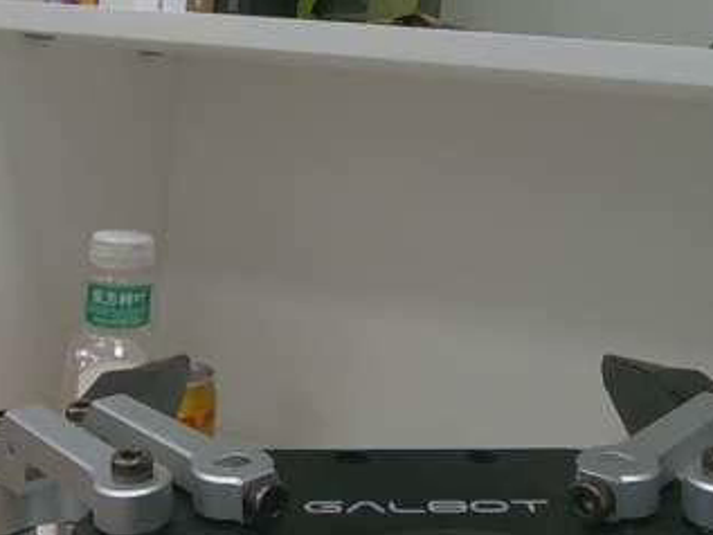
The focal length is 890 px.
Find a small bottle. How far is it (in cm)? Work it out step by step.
Position in the image: (111, 338)
Edge pixels: (83, 315), (148, 323)
Apparent size = sqrt((148 - 83)^2 + (323 - 315)^2) = 65 px
Actual size ≈ 4.0 cm
Distance = focal length * actual size / apparent size = 890 * 4.0 / 65 = 54.8 cm
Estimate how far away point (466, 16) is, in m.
0.686
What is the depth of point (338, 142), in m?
0.721
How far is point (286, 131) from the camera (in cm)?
73.5
